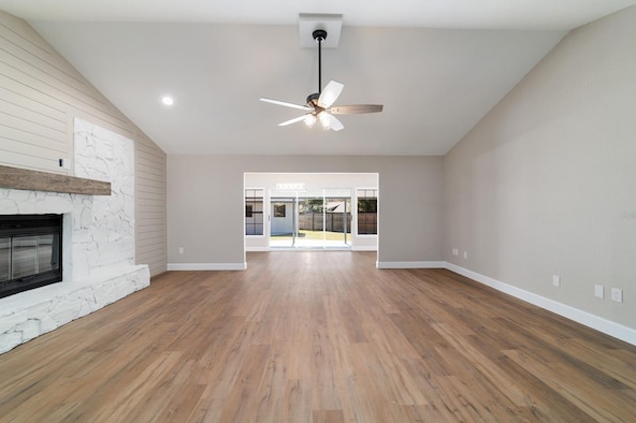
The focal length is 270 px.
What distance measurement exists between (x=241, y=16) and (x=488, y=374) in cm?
401

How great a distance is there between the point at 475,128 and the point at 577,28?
1.92 m

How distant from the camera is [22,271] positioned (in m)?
3.04

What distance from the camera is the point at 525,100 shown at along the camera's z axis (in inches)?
147

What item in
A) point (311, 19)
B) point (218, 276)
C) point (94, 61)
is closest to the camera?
point (311, 19)

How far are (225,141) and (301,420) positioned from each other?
4867 mm

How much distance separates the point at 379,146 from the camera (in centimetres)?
555

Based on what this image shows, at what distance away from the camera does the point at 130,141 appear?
460 cm

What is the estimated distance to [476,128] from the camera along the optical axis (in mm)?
4832

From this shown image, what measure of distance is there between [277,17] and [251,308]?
134 inches

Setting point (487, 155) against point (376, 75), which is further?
point (487, 155)

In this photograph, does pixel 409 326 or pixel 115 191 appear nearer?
pixel 409 326

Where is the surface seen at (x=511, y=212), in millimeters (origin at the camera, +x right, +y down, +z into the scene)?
(2859, 11, 3971)

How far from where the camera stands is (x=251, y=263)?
667 centimetres

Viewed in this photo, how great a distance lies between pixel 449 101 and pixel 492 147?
1.04m

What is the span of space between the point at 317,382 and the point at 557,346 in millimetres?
2262

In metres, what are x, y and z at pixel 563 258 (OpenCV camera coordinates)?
(2.92, 0.56, 3.19)

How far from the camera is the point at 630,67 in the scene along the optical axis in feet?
8.45

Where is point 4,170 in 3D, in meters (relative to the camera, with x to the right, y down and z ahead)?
(-3.02, -0.40, 2.59)

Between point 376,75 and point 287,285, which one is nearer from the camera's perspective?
point 376,75

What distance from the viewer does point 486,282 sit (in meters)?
4.52

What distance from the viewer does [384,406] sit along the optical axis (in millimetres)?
1701

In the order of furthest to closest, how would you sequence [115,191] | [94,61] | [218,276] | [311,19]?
[218,276], [115,191], [94,61], [311,19]
